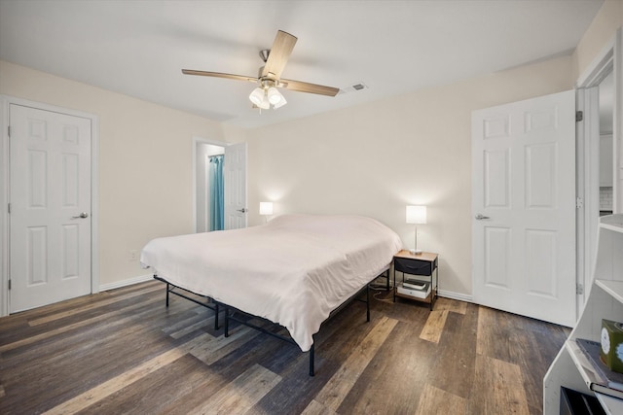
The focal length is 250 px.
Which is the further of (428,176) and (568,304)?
(428,176)

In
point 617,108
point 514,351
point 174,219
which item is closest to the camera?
point 617,108

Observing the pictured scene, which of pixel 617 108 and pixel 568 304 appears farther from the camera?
pixel 568 304

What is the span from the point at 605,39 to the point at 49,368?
4507mm

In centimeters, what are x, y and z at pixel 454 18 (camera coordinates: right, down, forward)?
(108, -143, 190)

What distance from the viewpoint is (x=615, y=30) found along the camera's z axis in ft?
5.26

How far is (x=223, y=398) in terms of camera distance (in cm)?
148

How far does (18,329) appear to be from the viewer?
225 cm

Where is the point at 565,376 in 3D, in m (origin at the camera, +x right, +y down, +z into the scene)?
(1.20, 0.80, 1.18)

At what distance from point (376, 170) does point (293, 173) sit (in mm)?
1472

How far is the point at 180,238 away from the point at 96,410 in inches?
59.3

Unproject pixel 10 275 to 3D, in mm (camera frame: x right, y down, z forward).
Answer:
(-3100, 701, 2578)

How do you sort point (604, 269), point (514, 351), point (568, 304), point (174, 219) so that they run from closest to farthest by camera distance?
point (604, 269) → point (514, 351) → point (568, 304) → point (174, 219)

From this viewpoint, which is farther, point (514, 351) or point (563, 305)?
point (563, 305)

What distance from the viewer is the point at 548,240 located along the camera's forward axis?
236cm

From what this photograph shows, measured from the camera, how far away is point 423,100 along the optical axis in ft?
10.2

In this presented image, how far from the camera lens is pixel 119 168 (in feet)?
11.0

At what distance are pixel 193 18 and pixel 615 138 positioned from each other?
304 cm

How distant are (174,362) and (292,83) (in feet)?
7.94

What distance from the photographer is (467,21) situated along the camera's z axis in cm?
193

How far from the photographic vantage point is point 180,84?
3.02 m

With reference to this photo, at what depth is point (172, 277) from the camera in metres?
2.33

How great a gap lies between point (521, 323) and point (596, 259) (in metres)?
1.61
